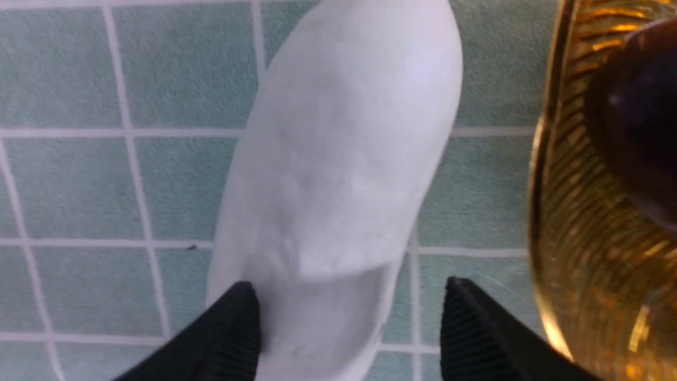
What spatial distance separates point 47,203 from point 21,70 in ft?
0.146

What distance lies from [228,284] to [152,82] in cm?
7.1

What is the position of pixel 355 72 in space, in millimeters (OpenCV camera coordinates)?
(3, -28, 108)

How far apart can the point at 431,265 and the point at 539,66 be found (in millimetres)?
69

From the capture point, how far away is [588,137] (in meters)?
0.135

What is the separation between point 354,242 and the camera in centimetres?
11.7

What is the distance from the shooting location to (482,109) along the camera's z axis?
0.475ft

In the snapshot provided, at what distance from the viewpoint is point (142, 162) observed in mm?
158

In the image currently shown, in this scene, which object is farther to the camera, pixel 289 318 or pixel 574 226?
pixel 574 226

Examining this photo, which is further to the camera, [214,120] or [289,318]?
[214,120]

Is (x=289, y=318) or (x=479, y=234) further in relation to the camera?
(x=479, y=234)

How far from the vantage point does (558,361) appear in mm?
79

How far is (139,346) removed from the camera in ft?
0.581

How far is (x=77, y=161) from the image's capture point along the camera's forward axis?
16.0 centimetres

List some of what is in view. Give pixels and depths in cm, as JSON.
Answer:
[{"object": "radish", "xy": [339, 159], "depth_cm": 11.1}]

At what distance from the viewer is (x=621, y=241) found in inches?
5.76

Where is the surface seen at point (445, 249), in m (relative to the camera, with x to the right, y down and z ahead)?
(0.034, 0.017, 0.156)

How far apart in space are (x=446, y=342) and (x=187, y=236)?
0.095 metres
